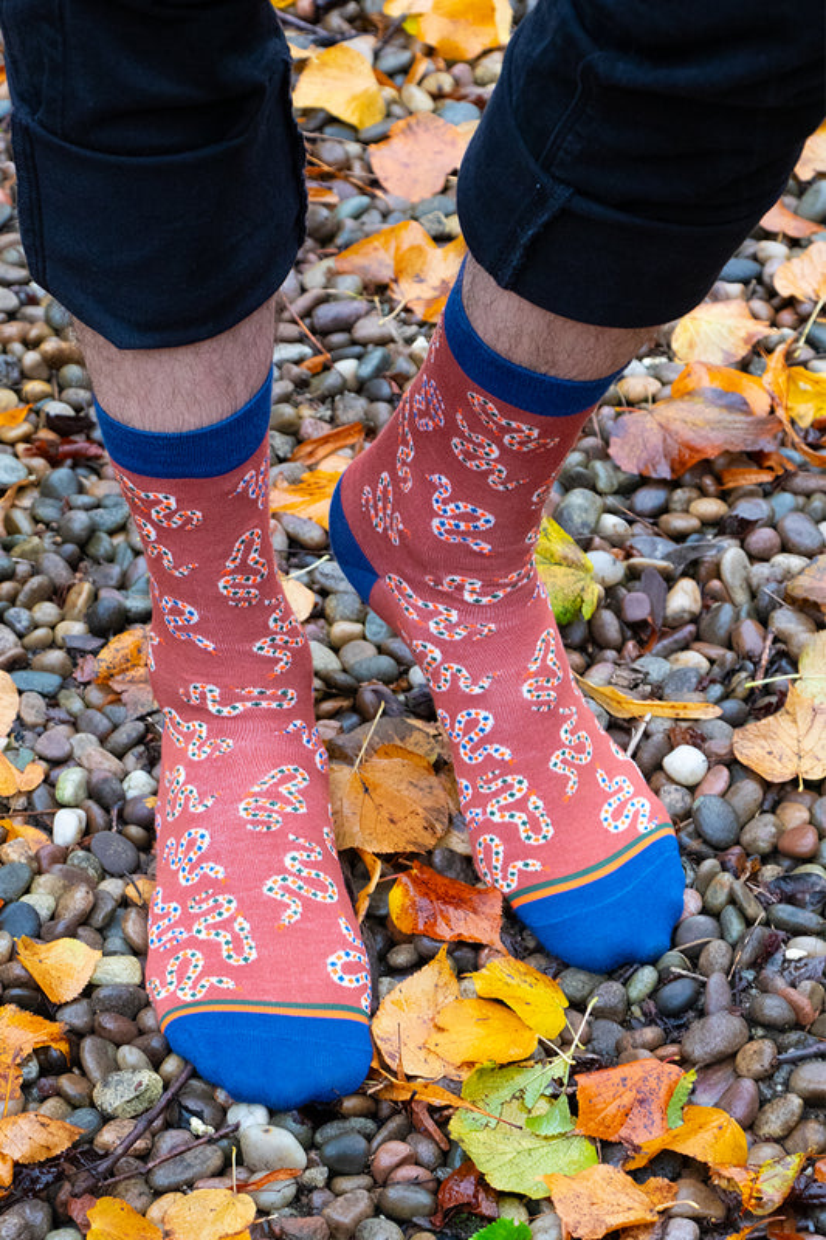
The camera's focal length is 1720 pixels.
How wide is the pair of socks located at (265, 750) from the gripper's point of view?
=> 256 mm
Which of these is closer to the viewer: the green leaf located at (519, 1150) or the fallen leaf located at (685, 436)?
=> the green leaf
How long is the pair of socks located at (265, 750)?
=> 436 mm
Not the length, the width: how wide is the salmon pink sock located at (240, 783)?
=> 84 mm
